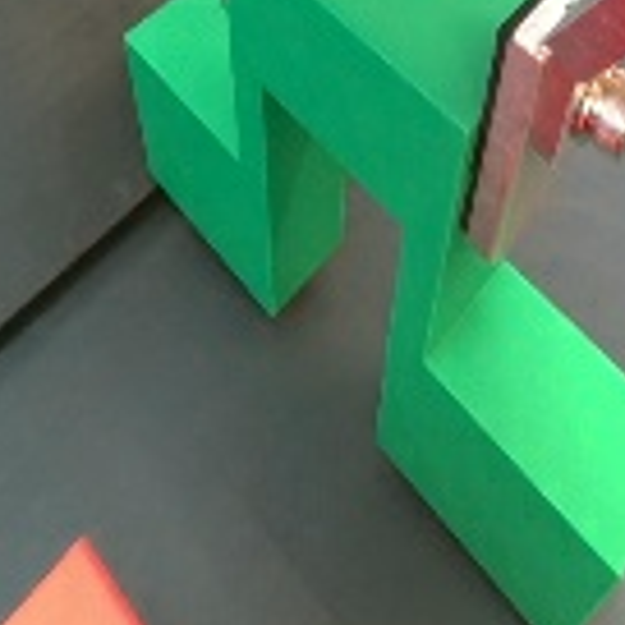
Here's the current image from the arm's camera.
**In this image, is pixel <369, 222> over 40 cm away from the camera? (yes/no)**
No

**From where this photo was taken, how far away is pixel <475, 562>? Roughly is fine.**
20 cm

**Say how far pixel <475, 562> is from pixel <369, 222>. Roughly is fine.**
9 cm

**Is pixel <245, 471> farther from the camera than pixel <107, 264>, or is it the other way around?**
Pixel <107, 264>

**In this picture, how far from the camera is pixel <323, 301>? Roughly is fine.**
23 cm

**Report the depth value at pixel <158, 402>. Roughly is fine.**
22 cm

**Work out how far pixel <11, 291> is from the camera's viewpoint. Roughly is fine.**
22 cm

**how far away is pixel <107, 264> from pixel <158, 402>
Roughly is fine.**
5 cm

